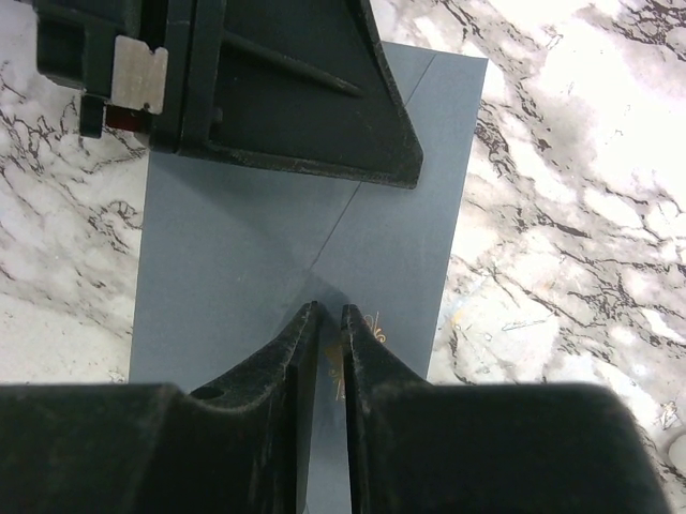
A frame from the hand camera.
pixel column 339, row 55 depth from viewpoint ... 10.8 cm
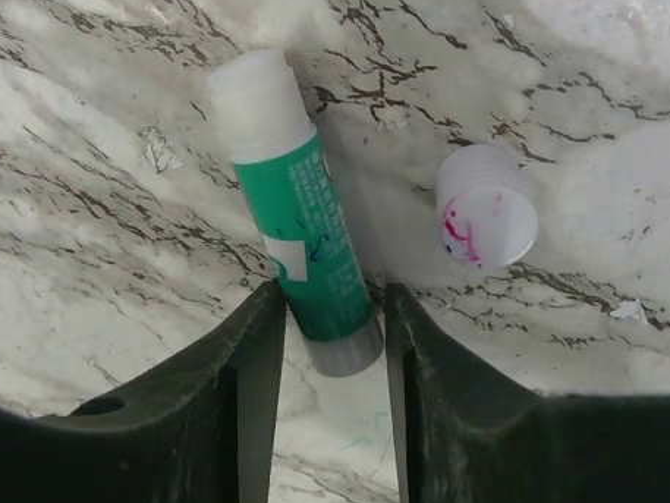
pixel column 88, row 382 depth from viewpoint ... 18.7 cm
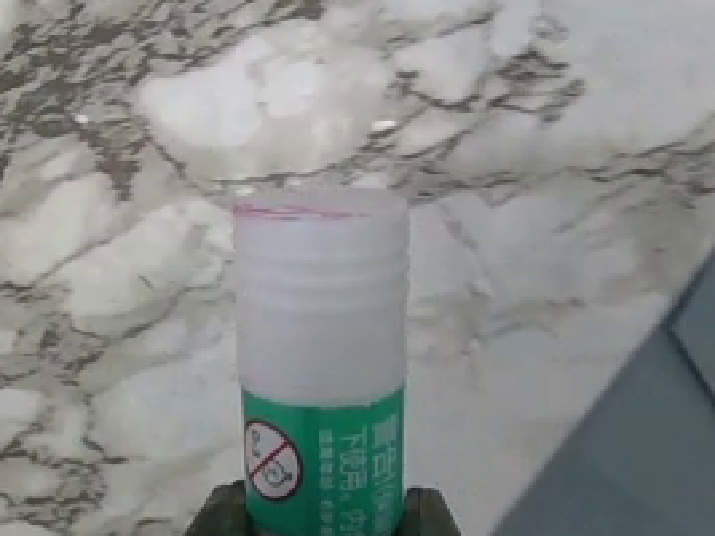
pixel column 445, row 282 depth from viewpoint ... 17.1 cm
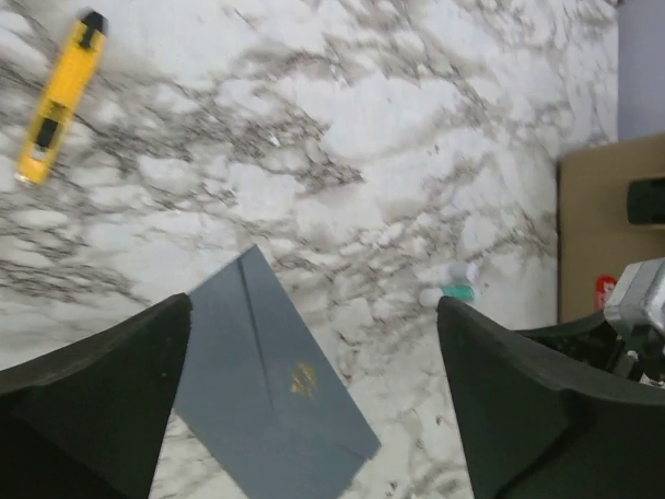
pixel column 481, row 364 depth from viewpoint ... 10.6 cm
